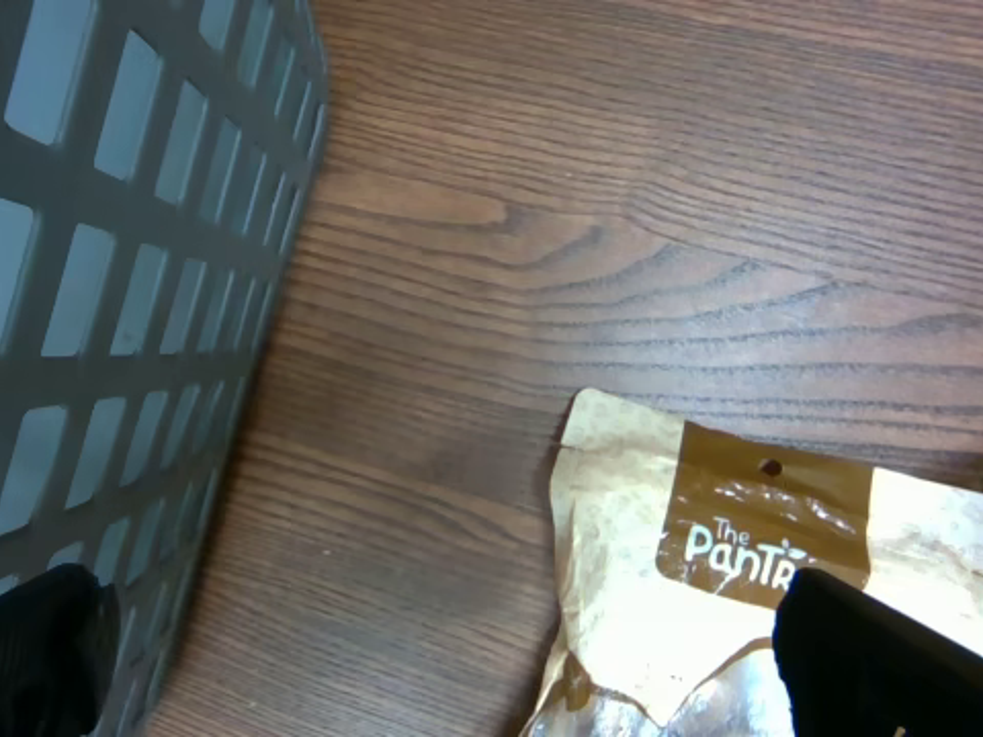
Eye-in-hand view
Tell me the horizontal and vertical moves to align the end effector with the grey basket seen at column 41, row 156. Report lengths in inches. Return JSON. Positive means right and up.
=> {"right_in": -2.5, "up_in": 2.2}
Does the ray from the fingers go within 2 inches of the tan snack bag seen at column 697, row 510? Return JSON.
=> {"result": false}
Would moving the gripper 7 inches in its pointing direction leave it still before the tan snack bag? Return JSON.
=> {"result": false}
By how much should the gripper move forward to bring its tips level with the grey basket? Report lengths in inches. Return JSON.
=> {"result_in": 1.8}
